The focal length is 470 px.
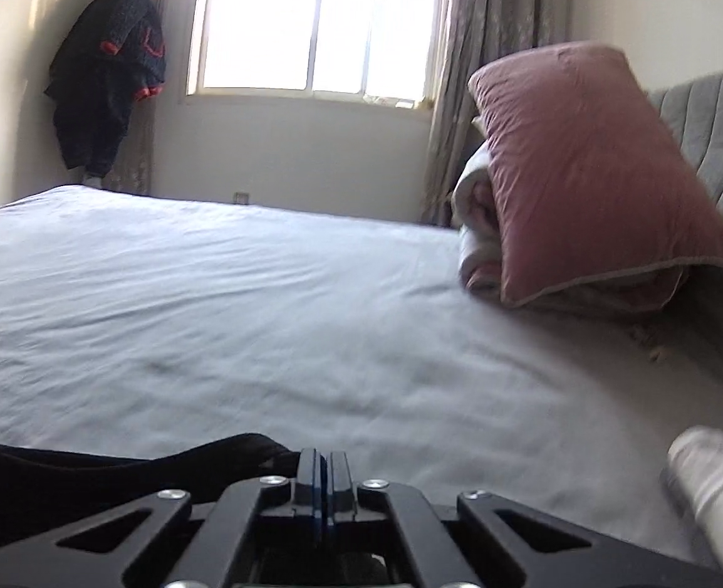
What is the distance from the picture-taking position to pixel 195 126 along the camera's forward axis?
7.943 feet

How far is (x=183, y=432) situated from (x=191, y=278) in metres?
0.447

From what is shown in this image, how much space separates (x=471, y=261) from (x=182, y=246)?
61.5 centimetres

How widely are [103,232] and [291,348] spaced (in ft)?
2.487

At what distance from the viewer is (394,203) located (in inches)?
96.24

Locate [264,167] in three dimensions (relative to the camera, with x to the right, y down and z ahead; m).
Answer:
(-0.517, -0.703, 2.458)

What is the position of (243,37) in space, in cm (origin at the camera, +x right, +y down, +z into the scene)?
(-64.3, -151.0, 235.7)

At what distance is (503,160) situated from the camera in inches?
31.26

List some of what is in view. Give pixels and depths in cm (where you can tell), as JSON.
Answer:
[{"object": "pink pillow", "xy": [596, 176], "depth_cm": 65.2}, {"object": "dark jacket", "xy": [93, 36], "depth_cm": 187.6}, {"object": "bright window", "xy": [314, 13]}]

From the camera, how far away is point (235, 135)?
7.953 feet

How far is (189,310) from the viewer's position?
2.125ft

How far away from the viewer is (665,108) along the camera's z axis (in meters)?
1.078

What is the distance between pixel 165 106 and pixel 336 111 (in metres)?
0.989

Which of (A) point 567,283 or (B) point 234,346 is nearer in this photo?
(B) point 234,346

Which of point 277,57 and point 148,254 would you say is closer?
point 148,254

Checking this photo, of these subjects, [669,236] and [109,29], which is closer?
[669,236]

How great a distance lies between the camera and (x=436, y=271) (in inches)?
39.74

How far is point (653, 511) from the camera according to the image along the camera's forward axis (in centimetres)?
34.0
